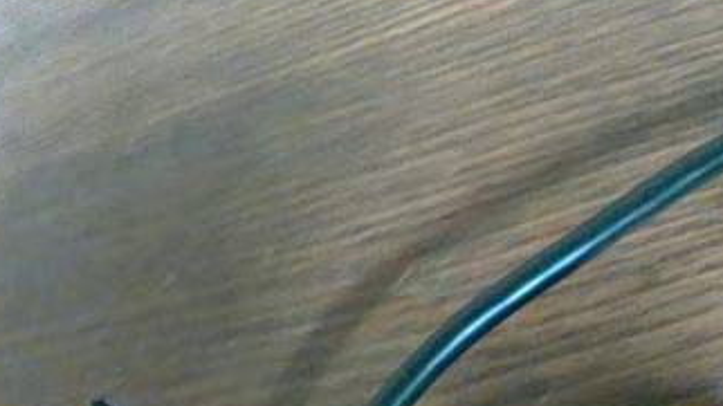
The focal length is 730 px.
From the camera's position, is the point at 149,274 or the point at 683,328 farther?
the point at 149,274

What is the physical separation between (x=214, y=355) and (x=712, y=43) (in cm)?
10.8

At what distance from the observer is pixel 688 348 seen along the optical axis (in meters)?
0.109

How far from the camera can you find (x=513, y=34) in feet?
0.468

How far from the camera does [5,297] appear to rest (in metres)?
0.162

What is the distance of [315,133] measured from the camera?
15.0cm

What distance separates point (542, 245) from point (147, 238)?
81mm

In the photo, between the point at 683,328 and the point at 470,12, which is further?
the point at 470,12

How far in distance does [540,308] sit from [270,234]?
2.15 inches

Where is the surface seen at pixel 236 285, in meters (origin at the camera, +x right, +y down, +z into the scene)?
(-0.023, 0.016, 0.143)

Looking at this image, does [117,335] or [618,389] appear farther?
[117,335]

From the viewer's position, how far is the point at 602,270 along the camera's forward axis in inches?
4.66

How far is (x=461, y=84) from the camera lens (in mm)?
142

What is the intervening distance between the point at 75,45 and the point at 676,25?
14.1 cm

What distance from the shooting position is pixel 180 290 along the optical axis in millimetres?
147

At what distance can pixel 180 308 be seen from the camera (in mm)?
145

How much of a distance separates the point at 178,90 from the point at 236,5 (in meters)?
0.024

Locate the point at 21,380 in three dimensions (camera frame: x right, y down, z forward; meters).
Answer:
(-0.067, 0.035, 0.152)

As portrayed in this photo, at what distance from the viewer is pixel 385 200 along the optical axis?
138 mm

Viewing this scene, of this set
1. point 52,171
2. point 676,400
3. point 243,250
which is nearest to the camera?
point 676,400

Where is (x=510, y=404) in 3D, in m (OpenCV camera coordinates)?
(0.024, 0.032, 0.115)

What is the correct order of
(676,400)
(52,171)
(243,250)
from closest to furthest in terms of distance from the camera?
(676,400) → (243,250) → (52,171)
